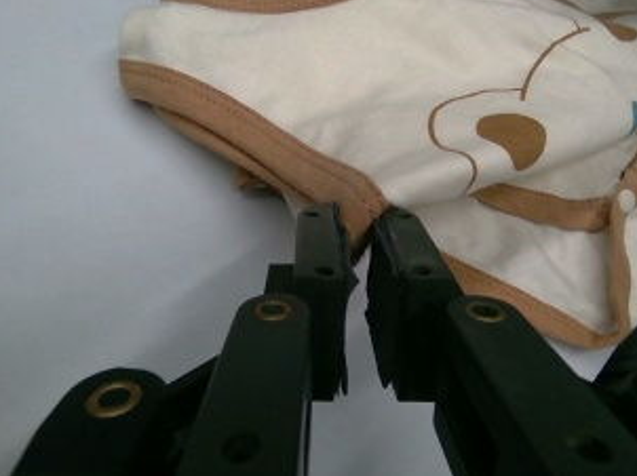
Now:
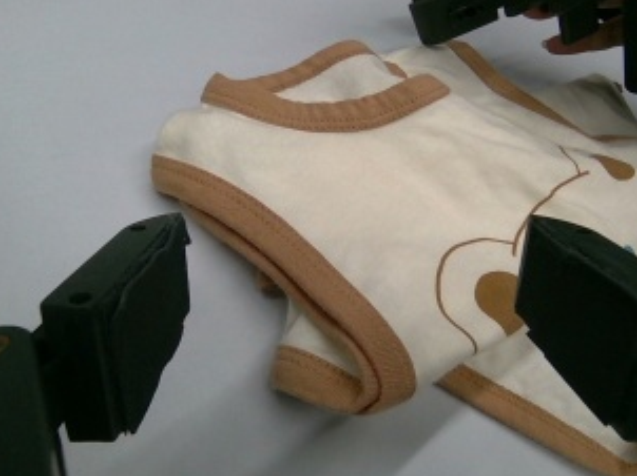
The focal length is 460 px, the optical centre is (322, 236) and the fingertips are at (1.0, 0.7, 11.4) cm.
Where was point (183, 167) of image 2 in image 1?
[147, 68]
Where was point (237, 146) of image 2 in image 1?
[201, 39]
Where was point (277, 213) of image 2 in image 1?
[248, 107]
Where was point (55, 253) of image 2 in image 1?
[26, 165]
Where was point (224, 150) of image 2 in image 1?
[188, 45]
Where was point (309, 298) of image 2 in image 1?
[285, 182]
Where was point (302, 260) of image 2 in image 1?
[275, 145]
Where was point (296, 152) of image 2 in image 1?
[264, 36]
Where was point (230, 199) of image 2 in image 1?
[199, 96]
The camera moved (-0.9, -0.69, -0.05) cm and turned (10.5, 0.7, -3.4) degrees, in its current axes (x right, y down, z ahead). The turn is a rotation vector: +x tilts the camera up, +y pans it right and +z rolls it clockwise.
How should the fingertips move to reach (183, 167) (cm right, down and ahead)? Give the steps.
In image 1: (147, 68)
Lens distortion: small
Corrected for the turn = (147, 68) rotated by (-10.5, -0.7, 3.4) degrees = (157, 148)
Shift in x = 157 - 183 = -26 px
Pixels from centre = 157 - 322 = -165 px
Depth = (focal length · move right - pixels from centre · move ahead) / shift = (460 · (-0.9) - (-165) · (-0.05)) / (-26) = (-414 - 8.25) / (-26) = -422.25 / (-26) = 16.2 cm
Right of the camera = (x - centre x) · depth / focal length = (183 - 322) · 16.2 / 460 = -4.9 cm
Down from the camera = (y - centre y) · depth / focal length = (167 - 236) · 16.2 / 460 = -2.4 cm
Offset = (right, down, depth) - fingertips = (-4.9, -2.4, 16.2) - (1.0, 0.7, 11.4) = (-5.9, -3.1, 4.8) cm
Between the fingers? no
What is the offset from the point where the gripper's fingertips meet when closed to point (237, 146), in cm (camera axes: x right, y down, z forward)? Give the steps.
In image 1: (201, 39)
Lens distortion: small
Corrected for the turn = (201, 39) rotated by (-10.5, -0.7, 3.4) degrees = (211, 126)
Shift in x = 211 - 237 = -26 px
Pixels from centre = 211 - 322 = -111 px
Depth = (focal length · move right - pixels from centre · move ahead) / shift = (460 · (-0.9) - (-111) · (-0.05)) / (-26) = (-414 - 5.55) / (-26) = -419.55 / (-26) = 16.1 cm
Right of the camera = (x - centre x) · depth / focal length = (237 - 322) · 16.1 / 460 = -3.0 cm
Down from the camera = (y - centre y) · depth / focal length = (146 - 236) · 16.1 / 460 = -3.2 cm
Offset = (right, down, depth) - fingertips = (-3.0, -3.2, 16.1) - (1.0, 0.7, 11.4) = (-4.0, -3.9, 4.7) cm
Between the fingers? no
